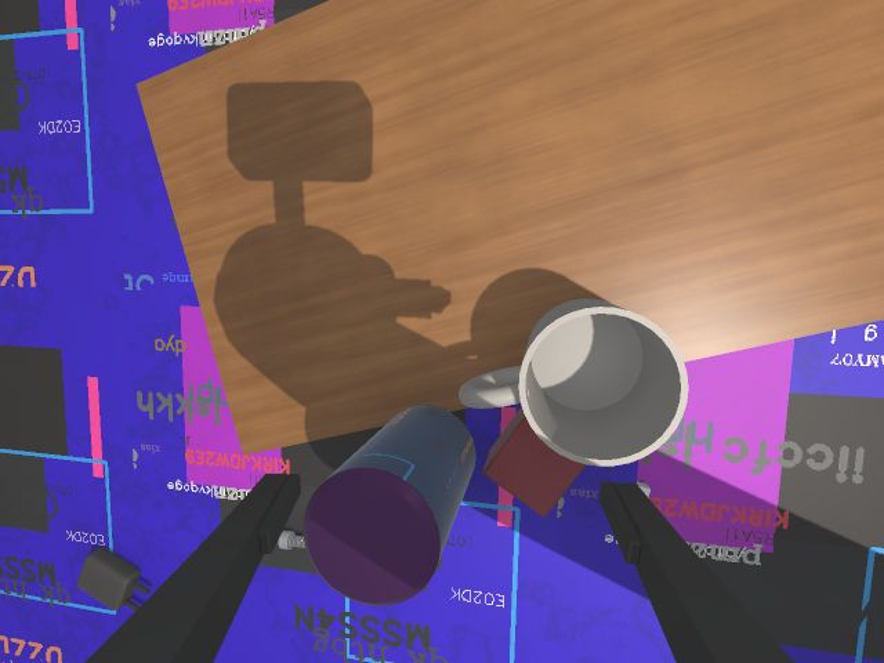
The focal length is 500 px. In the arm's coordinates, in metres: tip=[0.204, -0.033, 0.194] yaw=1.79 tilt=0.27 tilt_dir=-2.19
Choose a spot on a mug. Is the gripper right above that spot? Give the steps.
Mug: at (593, 384)
Where the gripper would land: (510, 355)
Gap right in the image ≈ 0.052 m
Gap up in the image ≈ -0.016 m
Image right, in the arm's axes = (cos(yaw), sin(yaw)) = (cos(1.79), sin(1.79)) = (-0.217, 0.976)
Image up, in the arm's axes = (-sin(yaw), cos(yaw)) = (-0.976, -0.217)
Move = gap right × image right + gap up × image up = 0.052 × (-0.217, 0.976) + (-0.016) × (-0.976, -0.217) = (0.004, 0.054) m
New position = tip + move = (0.204, -0.033) + (0.004, 0.054) = (0.208, 0.021) m
Length of the move = √(0.004² + 0.054²) = 0.054 m
Lined up (within 0.02 m)? 0.054 ≥ 0.02, so no
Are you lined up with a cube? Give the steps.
Cube: at (529, 467)
Where the gripper would land: (510, 355)
Gap right in the image ≈ 0.015 m
Gap up in the image ≈ -0.058 m
Image right, in the arm's axes = (cos(yaw), sin(yaw)) = (cos(1.79), sin(1.79)) = (-0.217, 0.976)
Image up, in the arm's axes = (-sin(yaw), cos(yaw)) = (-0.976, -0.217)
Move = gap right × image right + gap up × image up = 0.015 × (-0.217, 0.976) + (-0.058) × (-0.976, -0.217) = (0.053, 0.027) m
New position = tip + move = (0.204, -0.033) + (0.053, 0.027) = (0.257, -0.006) m
Length of the move = √(0.053² + 0.027²) = 0.059 m
Lined up (within 0.02 m)? 0.059 ≥ 0.02, so no
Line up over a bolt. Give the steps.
Bolt: at (290, 540)
Where the gripper would land: (510, 355)
Gap right in the image ≈ -0.155 m
Gap up in the image ≈ -0.143 m
Image right, in the arm's axes = (cos(yaw), sin(yaw)) = (cos(1.79), sin(1.79)) = (-0.217, 0.976)
Image up, in the arm's axes = (-sin(yaw), cos(yaw)) = (-0.976, -0.217)
Move = gap right × image right + gap up × image up = -0.155 × (-0.217, 0.976) + (-0.143) × (-0.976, -0.217) = (0.173, -0.120) m
New position = tip + move = (0.204, -0.033) + (0.173, -0.120) = (0.377, -0.153) m
Length of the move = √(0.173² + (-0.120)²) = 0.211 m
Already lined up (within 0.02 m)? 0.211 ≥ 0.02, so no
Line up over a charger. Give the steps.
Charger: at (111, 579)
Where the gripper would land: (510, 355)
Gap right in the image ≈ -0.305 m
Gap up in the image ≈ -0.189 m
Image right, in the arm's axes = (cos(yaw), sin(yaw)) = (cos(1.79), sin(1.79)) = (-0.217, 0.976)
Image up, in the arm's axes = (-sin(yaw), cos(yaw)) = (-0.976, -0.217)
Move = gap right × image right + gap up × image up = -0.305 × (-0.217, 0.976) + (-0.189) × (-0.976, -0.217) = (0.251, -0.257) m
New position = tip + move = (0.204, -0.033) + (0.251, -0.257) = (0.455, -0.290) m
Length of the move = √(0.251² + (-0.257)²) = 0.359 m
Already lined up (within 0.02 m)? 0.359 ≥ 0.02, so no
